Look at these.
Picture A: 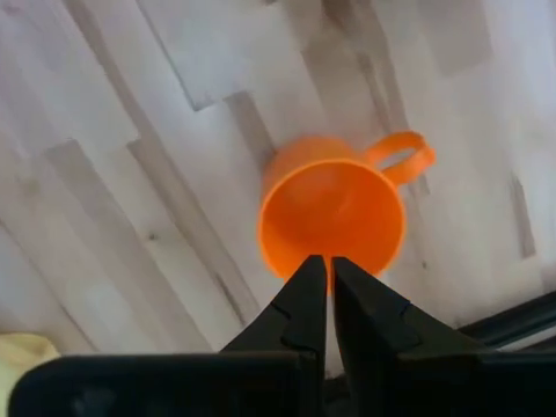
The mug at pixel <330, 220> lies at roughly 11.9 inches from the camera.
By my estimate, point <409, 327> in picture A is 2.6 inches from the camera.
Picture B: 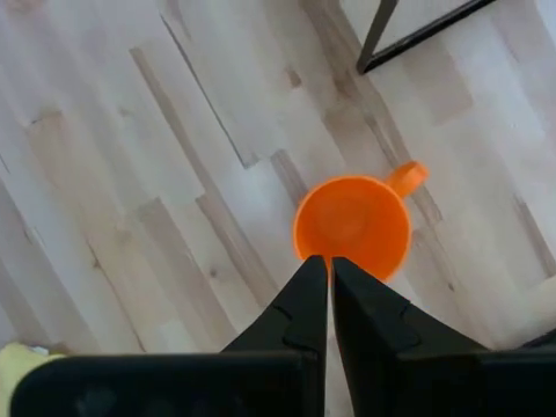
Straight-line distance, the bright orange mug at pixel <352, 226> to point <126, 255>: 8.8 inches.
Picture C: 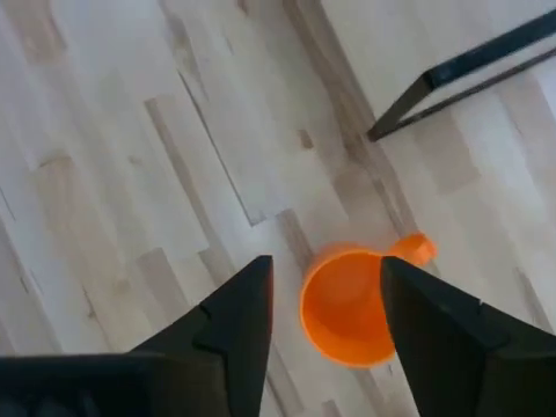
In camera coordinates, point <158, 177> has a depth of 14.7 inches.
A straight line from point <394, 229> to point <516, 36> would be 8.2 inches long.
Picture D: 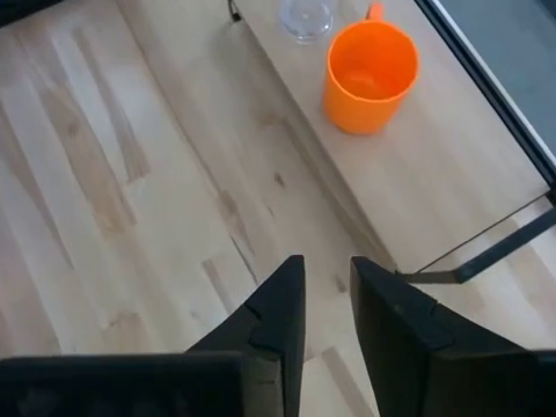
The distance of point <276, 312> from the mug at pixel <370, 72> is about 15.1 inches.
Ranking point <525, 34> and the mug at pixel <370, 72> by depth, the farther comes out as point <525, 34>.
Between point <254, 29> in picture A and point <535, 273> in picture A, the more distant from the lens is point <535, 273> in picture A.
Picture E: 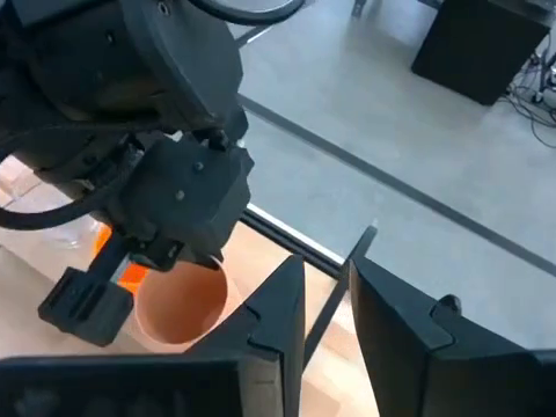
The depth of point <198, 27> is 6.3 inches.
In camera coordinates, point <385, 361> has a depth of 3.1 inches.
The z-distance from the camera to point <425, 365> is 2.4 inches.
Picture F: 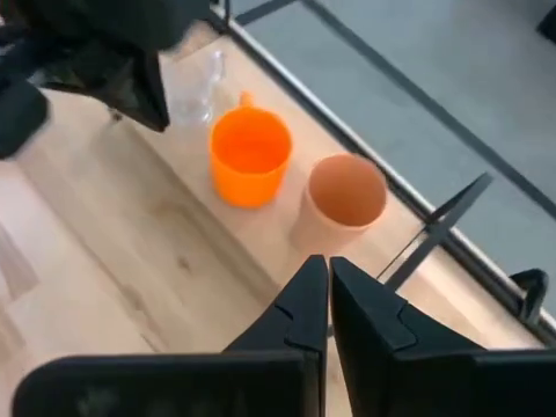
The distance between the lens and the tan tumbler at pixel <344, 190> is 14.9 inches.
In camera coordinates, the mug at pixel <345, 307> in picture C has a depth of 13.9 inches.
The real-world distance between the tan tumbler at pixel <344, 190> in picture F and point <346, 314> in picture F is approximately 11.8 inches.
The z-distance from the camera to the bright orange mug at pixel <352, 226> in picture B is 14.0 inches.
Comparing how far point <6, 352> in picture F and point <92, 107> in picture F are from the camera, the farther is point <92, 107> in picture F.
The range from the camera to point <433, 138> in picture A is 11.3 inches.
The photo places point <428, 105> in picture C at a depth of 12.0 inches.
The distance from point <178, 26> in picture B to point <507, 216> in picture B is 14.2 inches.
